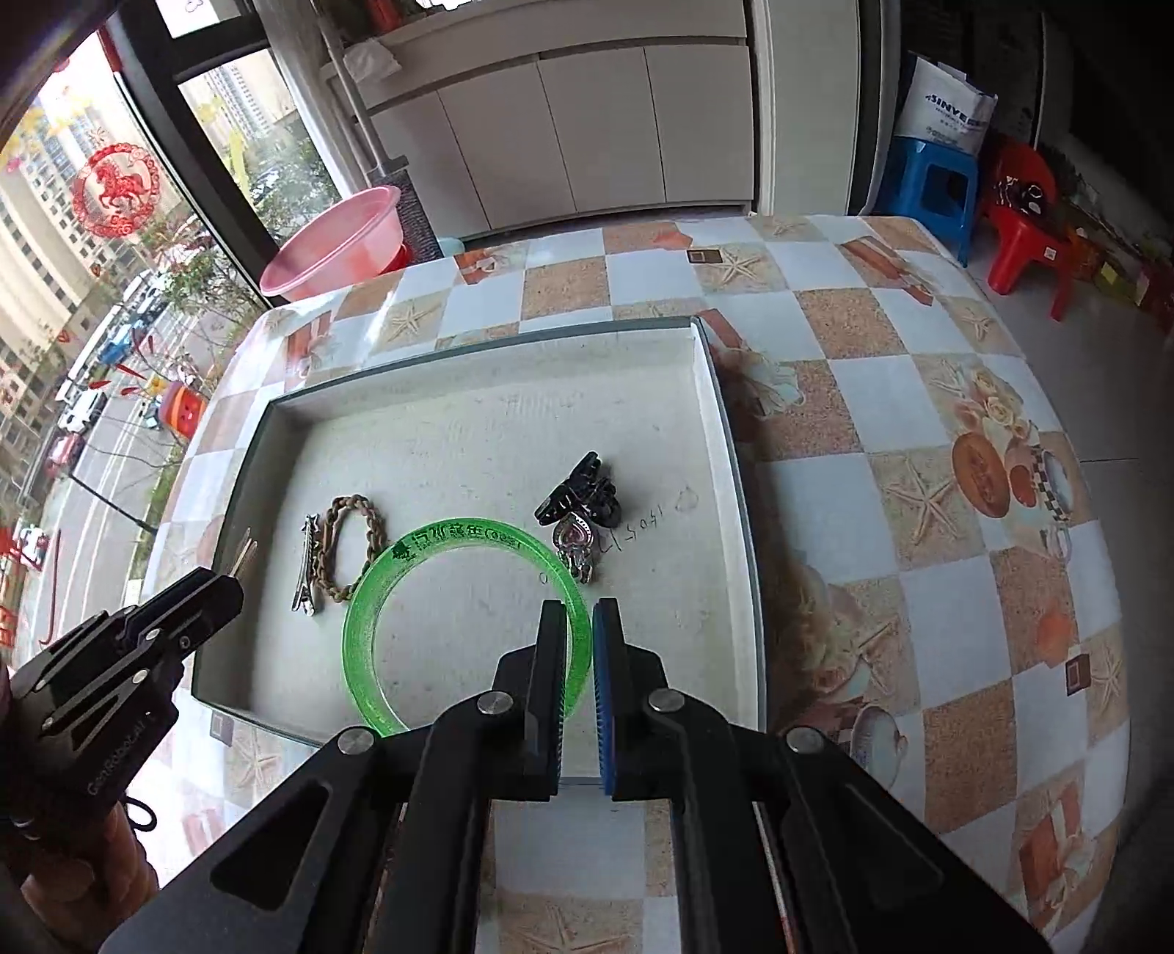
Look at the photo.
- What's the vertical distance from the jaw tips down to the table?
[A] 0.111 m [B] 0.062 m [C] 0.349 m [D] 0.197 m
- [B] 0.062 m
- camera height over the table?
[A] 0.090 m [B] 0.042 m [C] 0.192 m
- [C] 0.192 m
